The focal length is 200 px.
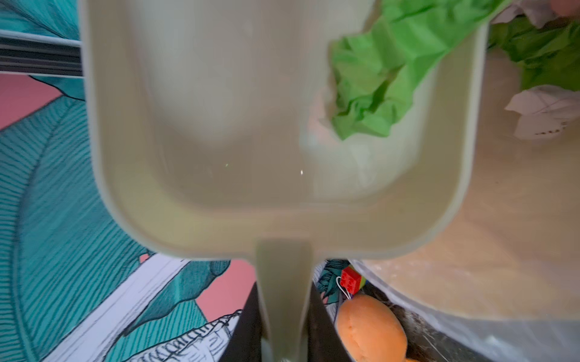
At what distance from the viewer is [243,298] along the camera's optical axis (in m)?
0.360

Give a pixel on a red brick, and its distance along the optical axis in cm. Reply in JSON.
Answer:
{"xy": [349, 279], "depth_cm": 38.9}

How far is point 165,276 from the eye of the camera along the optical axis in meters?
0.312

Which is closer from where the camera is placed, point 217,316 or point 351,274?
point 217,316

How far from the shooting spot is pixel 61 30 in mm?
286

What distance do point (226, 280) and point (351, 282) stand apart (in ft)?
0.759

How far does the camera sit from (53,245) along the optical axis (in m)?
0.260

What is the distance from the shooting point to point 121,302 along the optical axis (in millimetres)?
278

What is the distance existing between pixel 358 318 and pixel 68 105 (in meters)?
0.577

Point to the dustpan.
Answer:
[220, 157]

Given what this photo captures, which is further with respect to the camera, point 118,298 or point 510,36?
point 118,298

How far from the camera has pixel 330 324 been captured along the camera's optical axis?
6.8 cm

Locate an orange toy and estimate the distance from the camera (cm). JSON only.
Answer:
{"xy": [370, 332], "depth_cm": 34.8}

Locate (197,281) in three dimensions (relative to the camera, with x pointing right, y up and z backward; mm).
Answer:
(-142, -162, -331)

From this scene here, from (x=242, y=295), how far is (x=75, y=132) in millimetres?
358

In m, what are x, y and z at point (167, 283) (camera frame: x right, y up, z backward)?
(-0.178, -0.154, -0.310)

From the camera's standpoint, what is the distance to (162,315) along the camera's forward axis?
29.6cm

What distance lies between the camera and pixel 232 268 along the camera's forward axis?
36.5cm

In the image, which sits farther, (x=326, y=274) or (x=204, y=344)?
(x=326, y=274)

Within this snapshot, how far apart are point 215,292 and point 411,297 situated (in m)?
0.331
